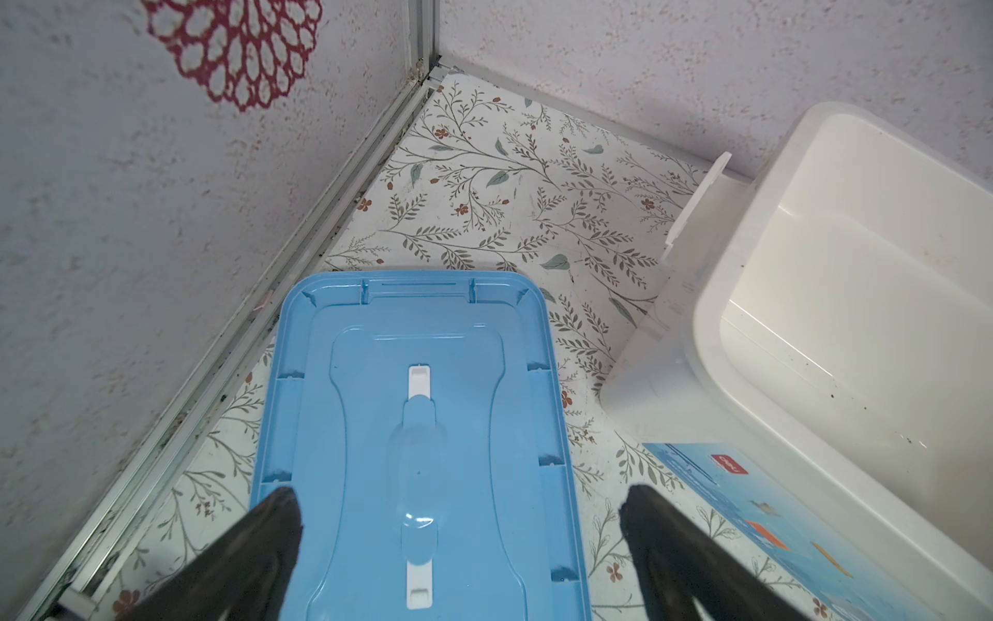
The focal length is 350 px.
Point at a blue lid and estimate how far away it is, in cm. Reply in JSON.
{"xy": [415, 425], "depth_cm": 29.3}
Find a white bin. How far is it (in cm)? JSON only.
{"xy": [808, 350], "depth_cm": 34.4}
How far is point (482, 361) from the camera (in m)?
0.32
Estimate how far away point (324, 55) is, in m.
0.35
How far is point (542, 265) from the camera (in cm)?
36.9
